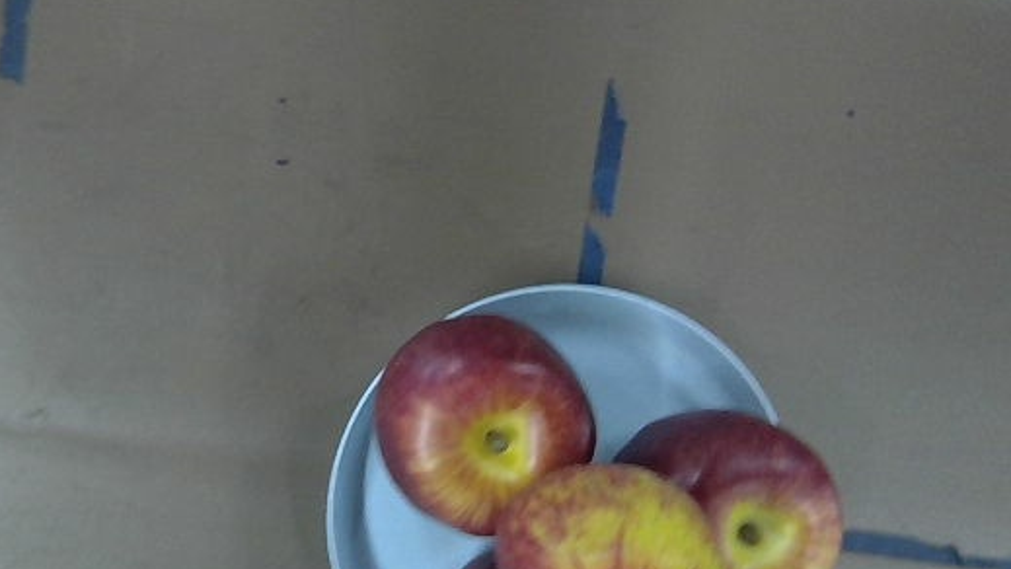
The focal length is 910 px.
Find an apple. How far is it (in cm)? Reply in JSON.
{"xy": [482, 406], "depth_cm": 29.4}
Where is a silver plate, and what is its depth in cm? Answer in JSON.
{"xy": [647, 365], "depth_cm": 36.1}
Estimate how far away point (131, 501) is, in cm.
36.7
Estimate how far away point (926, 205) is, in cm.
36.7
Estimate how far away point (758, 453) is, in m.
0.304
